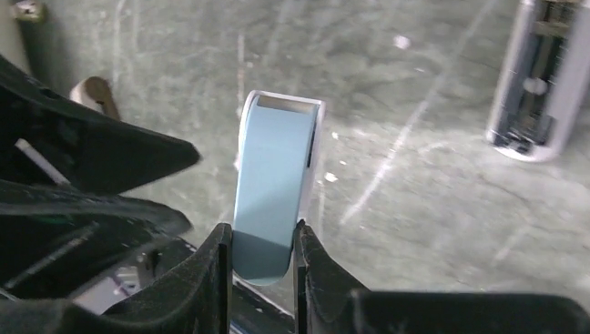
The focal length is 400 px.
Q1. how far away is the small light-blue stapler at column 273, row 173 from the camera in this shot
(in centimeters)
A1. That's 12.9 cm.

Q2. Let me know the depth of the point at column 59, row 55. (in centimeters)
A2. The point at column 59, row 55 sits about 47.3 cm away.

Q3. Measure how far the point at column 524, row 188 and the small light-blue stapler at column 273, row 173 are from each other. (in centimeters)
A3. Straight line: 13.1 cm.

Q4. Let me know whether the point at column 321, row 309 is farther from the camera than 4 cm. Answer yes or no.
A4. yes

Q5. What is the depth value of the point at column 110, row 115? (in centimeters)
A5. About 41.7 cm.

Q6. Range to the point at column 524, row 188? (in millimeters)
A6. Roughly 189 mm from the viewpoint.

